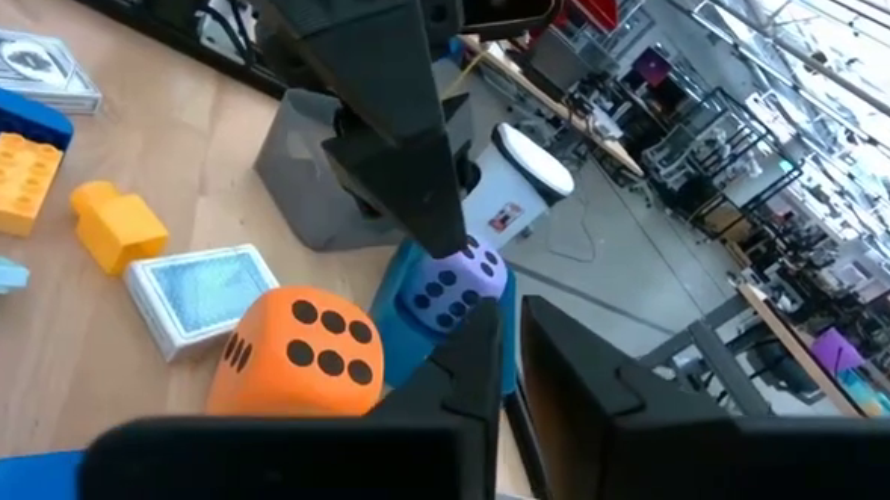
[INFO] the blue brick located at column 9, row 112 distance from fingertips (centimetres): 36.1
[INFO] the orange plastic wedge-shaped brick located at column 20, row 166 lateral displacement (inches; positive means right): -10.9
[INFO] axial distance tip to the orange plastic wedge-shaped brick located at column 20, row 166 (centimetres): 19.2
